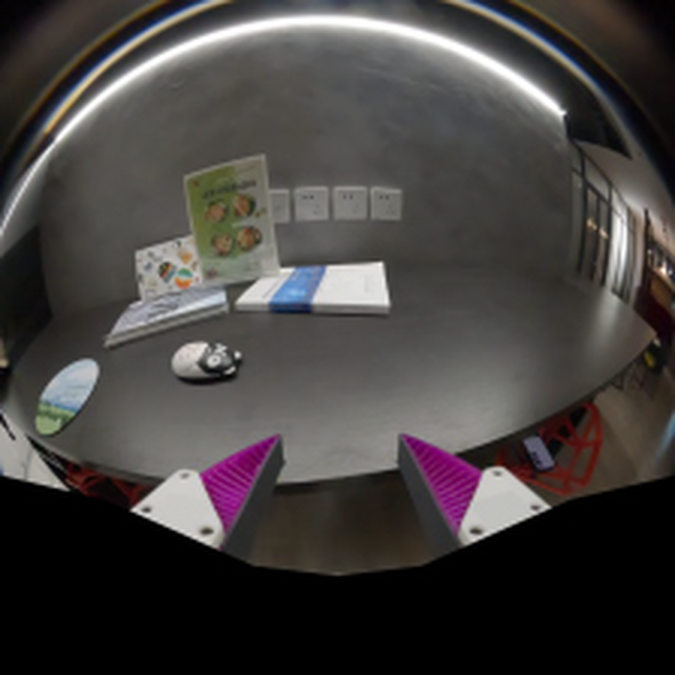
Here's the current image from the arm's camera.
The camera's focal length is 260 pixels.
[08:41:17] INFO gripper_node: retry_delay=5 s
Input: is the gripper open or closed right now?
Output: the gripper is open, with a wide gap between its two fingers.
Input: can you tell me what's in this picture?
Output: a gripper with purple ribbed fingers faces a dark table holding a computer mouse, an oval pad and some books and cards, with a row of outlets on the grey wall behind.
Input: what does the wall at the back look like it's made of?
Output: grey concrete or plaster
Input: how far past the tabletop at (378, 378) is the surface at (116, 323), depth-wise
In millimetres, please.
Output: 141
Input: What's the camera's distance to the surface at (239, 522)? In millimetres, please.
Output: 73
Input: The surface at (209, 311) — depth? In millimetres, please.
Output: 484
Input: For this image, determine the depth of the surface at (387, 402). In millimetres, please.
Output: 286
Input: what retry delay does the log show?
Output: 5 s
